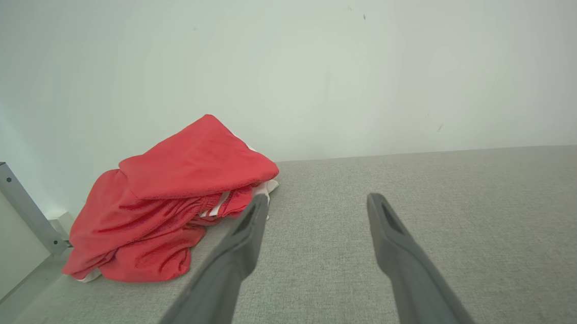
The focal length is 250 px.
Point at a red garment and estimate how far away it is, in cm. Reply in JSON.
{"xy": [138, 228], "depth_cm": 23.9}
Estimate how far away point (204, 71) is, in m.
0.571
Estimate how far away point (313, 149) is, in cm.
65.3
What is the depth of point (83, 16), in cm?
51.9
